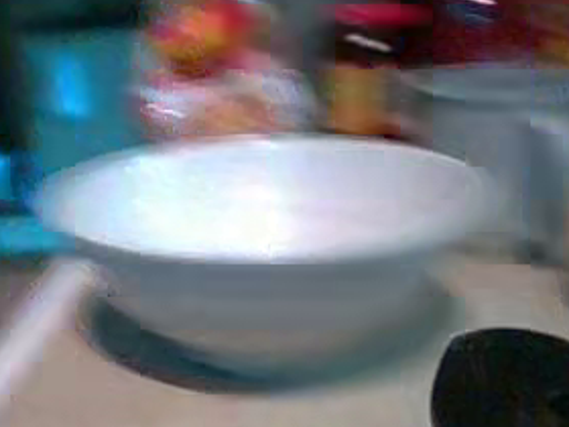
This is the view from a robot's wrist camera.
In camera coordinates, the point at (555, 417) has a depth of 8.2 cm.
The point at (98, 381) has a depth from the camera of 31.1 cm.
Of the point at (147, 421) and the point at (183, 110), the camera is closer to the point at (147, 421).
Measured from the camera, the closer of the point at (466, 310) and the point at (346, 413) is the point at (346, 413).
